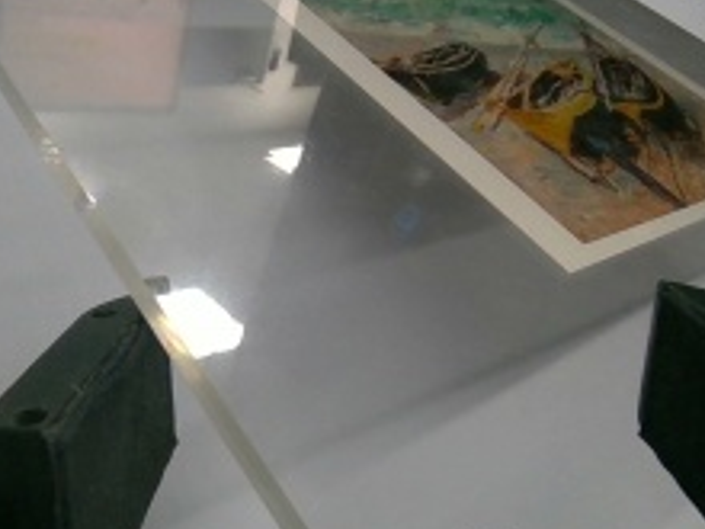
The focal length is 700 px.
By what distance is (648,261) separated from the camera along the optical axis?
0.170 metres

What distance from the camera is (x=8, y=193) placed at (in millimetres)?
146

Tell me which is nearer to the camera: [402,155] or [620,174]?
[402,155]

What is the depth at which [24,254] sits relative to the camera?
5.52 inches

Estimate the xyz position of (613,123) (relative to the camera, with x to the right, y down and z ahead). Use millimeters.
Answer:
(79, -43, 215)

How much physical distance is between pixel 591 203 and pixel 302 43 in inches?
3.36

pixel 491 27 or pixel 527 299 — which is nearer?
pixel 527 299

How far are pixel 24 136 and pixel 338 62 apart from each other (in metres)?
0.080

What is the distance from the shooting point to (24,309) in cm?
13.4

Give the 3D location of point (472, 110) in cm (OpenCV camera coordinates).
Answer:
(3.2, -4.1, 18.8)

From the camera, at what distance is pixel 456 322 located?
12.5 centimetres

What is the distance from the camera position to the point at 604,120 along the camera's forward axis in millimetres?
214

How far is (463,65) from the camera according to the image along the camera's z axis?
8.18 inches

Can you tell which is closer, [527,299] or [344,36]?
[527,299]

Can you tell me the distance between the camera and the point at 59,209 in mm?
151

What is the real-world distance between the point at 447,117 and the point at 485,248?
0.157ft

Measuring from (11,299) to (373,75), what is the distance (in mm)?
105
